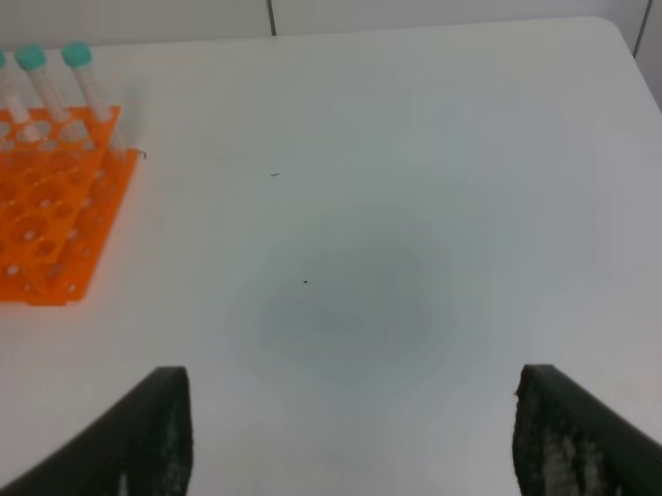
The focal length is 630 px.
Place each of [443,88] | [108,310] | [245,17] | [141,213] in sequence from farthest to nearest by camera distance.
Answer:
[245,17]
[443,88]
[141,213]
[108,310]

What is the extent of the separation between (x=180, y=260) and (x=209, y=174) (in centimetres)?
9.7

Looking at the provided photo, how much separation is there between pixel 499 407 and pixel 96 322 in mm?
279

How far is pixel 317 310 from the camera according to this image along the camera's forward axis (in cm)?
44.3

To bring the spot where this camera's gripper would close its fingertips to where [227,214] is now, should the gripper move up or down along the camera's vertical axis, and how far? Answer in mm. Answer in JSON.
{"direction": "up", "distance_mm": 58}

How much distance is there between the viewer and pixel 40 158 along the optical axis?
0.495 m

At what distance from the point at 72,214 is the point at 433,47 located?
0.393 meters

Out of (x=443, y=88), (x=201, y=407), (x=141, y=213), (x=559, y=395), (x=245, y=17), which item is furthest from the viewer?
(x=245, y=17)

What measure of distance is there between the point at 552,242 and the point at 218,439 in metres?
0.274

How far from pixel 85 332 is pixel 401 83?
36.4 cm

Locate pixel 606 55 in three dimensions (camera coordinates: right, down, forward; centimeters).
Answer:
(26.5, -18.8, 61.6)

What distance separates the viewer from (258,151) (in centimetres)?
56.0

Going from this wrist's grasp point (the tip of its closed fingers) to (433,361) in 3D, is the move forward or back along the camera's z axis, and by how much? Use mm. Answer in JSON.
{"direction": "forward", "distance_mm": 290}

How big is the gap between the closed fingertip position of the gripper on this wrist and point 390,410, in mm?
281

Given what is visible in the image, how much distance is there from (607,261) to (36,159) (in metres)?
0.434

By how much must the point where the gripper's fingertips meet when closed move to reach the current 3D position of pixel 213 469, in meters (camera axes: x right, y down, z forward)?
(-0.073, 0.100, 0.254)

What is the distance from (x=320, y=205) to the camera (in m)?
0.510

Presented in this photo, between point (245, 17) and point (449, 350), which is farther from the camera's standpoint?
point (245, 17)

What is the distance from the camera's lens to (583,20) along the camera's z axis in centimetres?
65.8

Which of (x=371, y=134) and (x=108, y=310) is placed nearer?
(x=108, y=310)

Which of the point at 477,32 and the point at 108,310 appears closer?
the point at 108,310

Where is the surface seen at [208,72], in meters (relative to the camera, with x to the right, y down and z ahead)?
(-0.127, -0.179, 0.644)

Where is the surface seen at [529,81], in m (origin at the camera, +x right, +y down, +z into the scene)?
(0.184, -0.158, 0.597)

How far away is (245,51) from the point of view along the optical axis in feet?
2.184

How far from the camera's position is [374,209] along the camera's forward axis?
50.3 centimetres

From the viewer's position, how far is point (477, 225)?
0.483 meters

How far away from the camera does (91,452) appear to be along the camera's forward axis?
0.095 metres
